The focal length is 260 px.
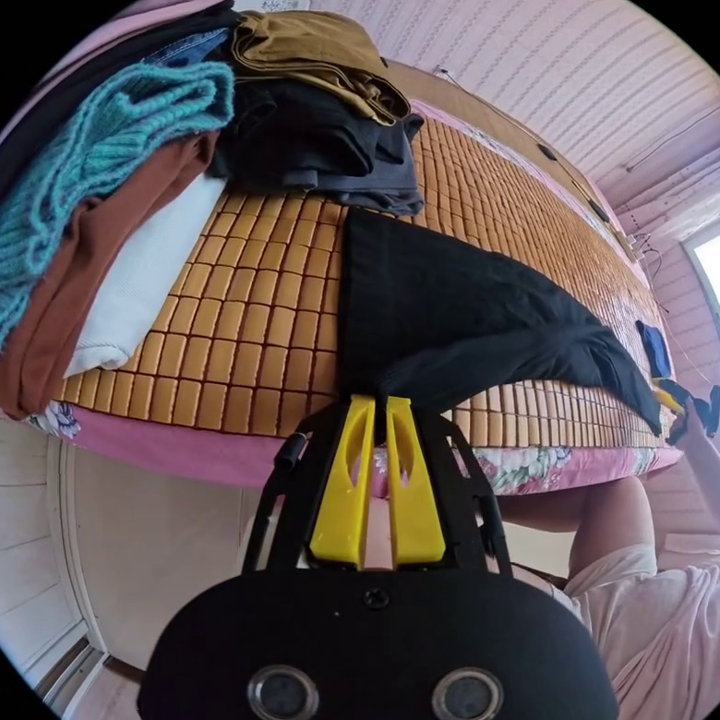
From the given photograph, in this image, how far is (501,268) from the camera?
1.200 ft

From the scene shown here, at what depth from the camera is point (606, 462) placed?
36.3 centimetres

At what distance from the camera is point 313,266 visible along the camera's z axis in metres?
0.292

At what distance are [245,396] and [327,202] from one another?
27.7 centimetres

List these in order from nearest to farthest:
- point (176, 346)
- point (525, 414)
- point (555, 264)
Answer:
point (176, 346) < point (525, 414) < point (555, 264)

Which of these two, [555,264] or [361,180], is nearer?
[361,180]

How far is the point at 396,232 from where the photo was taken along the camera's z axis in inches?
12.93

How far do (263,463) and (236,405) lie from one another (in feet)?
0.199

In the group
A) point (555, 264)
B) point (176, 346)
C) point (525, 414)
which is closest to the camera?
point (176, 346)

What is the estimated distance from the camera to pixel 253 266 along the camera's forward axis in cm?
27.4

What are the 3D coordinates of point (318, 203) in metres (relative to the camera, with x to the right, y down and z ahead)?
(-0.061, -0.216, 0.325)

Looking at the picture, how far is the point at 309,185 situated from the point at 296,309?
15.2 centimetres

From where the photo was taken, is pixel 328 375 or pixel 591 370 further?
pixel 591 370

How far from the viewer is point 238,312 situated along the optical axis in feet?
0.832

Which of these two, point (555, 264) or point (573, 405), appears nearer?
point (573, 405)

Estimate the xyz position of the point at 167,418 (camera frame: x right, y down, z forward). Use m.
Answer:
(-0.183, 0.048, 0.204)

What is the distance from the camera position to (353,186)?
1.031 ft

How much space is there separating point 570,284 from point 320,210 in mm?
576

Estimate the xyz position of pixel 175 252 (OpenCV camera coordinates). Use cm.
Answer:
(-18.1, -10.9, 21.0)

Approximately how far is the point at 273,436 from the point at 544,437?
36.4 centimetres

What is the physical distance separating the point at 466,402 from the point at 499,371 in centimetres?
6.0

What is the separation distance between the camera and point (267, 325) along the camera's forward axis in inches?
10.12

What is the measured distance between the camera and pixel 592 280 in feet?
1.818
